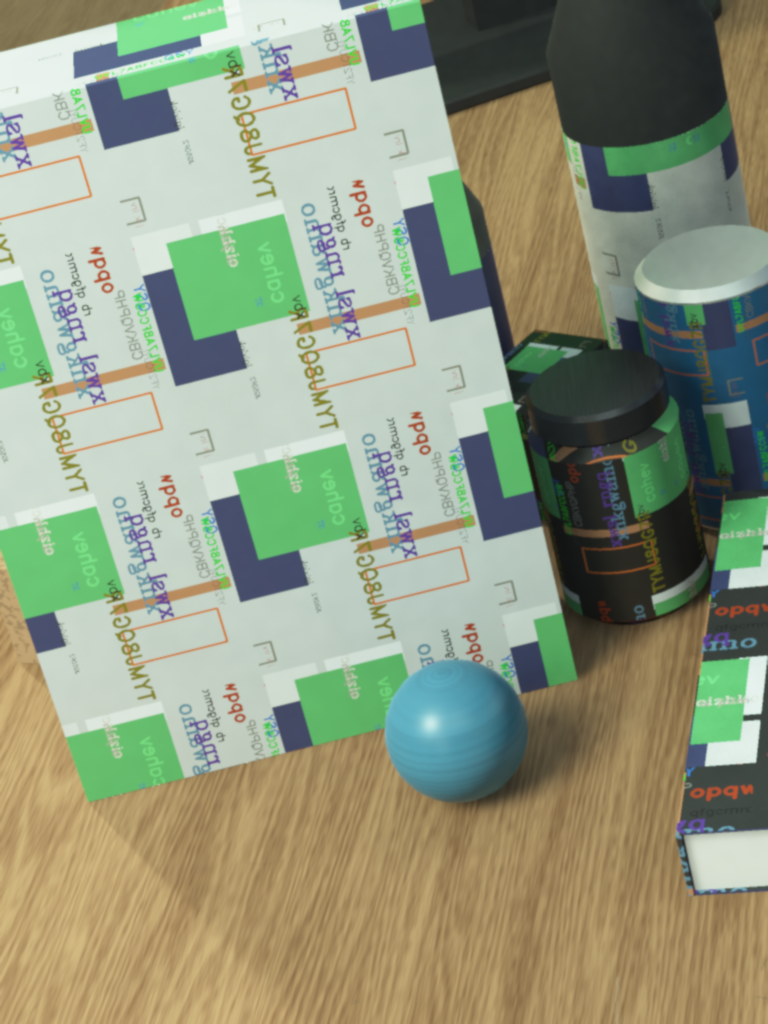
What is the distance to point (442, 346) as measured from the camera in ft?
3.602

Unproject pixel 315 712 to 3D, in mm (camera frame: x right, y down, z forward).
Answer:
(-28, 83, 1174)

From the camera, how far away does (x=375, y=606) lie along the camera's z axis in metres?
1.152

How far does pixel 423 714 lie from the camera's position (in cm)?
109.6

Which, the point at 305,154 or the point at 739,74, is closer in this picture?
the point at 305,154

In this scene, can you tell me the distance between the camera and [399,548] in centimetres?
114.0

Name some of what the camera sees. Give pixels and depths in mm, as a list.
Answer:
- jar [616, 486]: 1164 mm

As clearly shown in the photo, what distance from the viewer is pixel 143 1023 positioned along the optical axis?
1.054m

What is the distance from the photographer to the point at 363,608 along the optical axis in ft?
3.779

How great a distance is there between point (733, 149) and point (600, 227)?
6.9 centimetres

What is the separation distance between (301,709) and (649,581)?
0.508ft

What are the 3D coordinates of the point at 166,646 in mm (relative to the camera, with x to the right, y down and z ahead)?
(-88, 54, 1151)

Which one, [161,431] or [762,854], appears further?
[161,431]

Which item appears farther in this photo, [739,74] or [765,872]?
[739,74]

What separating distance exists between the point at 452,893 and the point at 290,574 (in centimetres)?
14.9

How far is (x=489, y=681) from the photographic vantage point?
110.5cm

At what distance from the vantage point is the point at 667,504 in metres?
1.177

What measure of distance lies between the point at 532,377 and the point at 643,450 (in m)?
0.140
